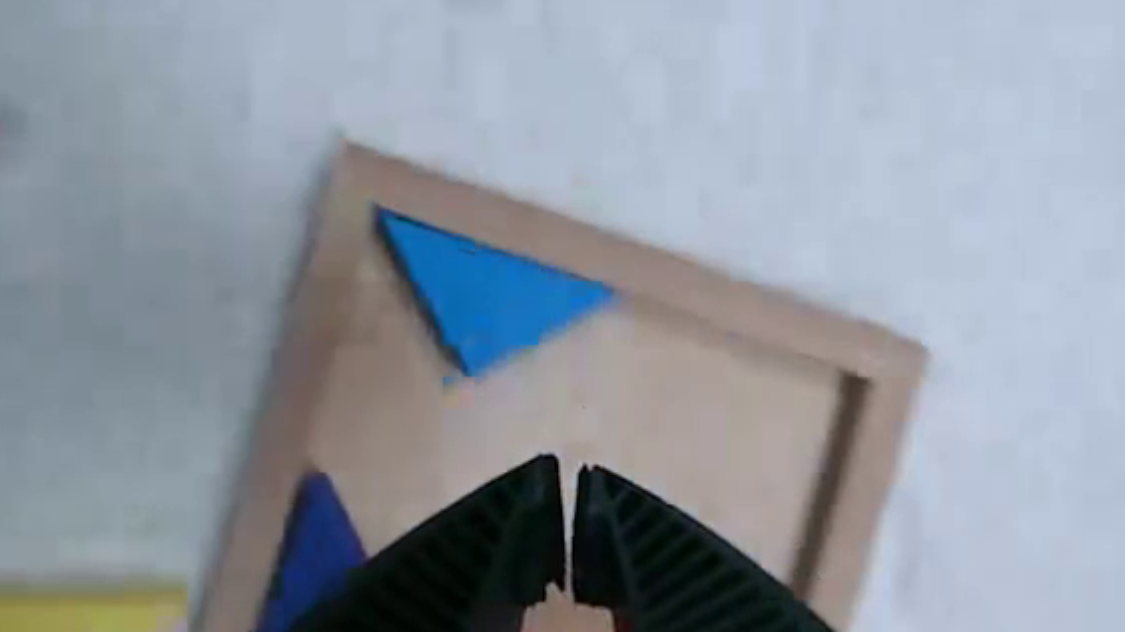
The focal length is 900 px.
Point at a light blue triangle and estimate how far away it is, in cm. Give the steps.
Pixel: (487, 298)
Edge pixels: (456, 367), (497, 248)
Apparent span = sqrt((497 - 456)**2 + (367 - 248)**2) = 126 px
Real span ~ 2.5 cm
Distance from the camera = focal length * real span / apparent span = 900 * 2.5 / 126 = 17.9 cm
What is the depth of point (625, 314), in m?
0.182
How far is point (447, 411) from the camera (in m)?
0.180
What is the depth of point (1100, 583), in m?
0.194
